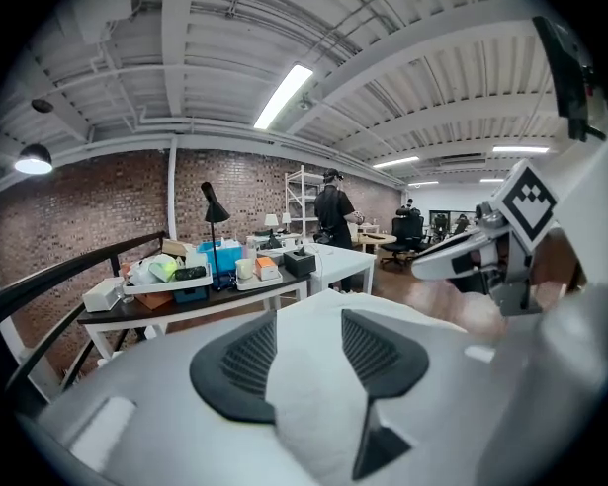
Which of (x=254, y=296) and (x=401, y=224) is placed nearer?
(x=254, y=296)

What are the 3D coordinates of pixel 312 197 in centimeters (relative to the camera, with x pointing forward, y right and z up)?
(277.3, 17.0, 87.8)

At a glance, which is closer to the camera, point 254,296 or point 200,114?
point 254,296

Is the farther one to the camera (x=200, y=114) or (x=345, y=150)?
(x=345, y=150)

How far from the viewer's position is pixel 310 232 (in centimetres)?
362.1

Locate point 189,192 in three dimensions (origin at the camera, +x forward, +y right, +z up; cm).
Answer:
(207.6, -192.2, 84.3)

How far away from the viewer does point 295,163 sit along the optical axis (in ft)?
10.254

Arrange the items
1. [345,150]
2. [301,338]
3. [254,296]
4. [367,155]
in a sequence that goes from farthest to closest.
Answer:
[367,155], [345,150], [254,296], [301,338]

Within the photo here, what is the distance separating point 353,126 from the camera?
261.8cm

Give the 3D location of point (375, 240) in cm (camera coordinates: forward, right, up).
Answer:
(185.4, 93.2, 2.9)

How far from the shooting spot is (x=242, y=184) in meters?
2.578

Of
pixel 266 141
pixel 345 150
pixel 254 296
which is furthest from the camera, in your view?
pixel 345 150

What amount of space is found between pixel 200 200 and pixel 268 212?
4.222 feet

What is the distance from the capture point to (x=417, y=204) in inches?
211.08

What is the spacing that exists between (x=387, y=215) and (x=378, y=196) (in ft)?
3.422

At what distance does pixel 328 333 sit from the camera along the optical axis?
14.74 inches

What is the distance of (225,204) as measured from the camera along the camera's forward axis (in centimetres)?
245.3

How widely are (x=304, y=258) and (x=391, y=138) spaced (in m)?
3.996

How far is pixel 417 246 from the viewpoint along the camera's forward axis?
2683 mm

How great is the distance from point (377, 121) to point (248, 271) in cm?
353.7

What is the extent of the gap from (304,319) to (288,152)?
11.103 ft

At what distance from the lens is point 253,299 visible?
0.658m

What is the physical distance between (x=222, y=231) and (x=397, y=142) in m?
4.602
